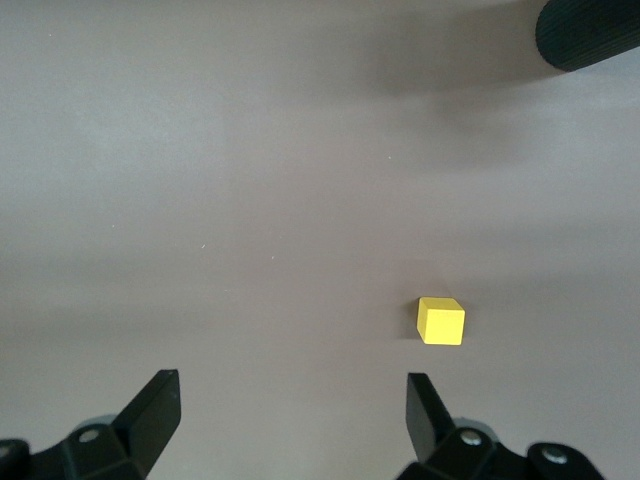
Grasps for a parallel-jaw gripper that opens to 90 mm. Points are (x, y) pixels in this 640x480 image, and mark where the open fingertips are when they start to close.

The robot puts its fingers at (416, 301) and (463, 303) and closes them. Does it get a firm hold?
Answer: Yes

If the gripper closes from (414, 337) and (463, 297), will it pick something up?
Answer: Yes

